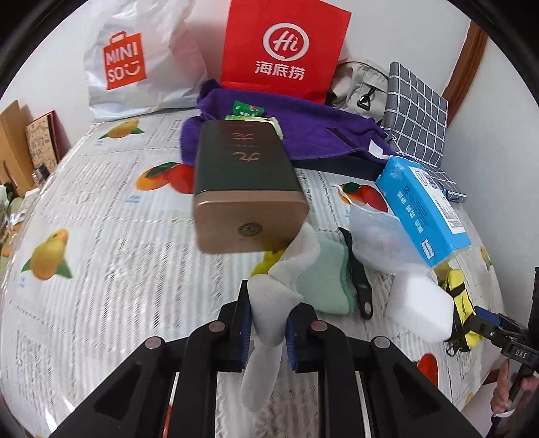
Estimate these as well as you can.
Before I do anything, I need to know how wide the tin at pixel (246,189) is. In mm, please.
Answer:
Roughly 74 mm
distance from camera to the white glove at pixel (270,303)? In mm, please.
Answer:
Roughly 89 mm
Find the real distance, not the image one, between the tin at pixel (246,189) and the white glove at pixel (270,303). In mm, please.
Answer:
Roughly 75 mm
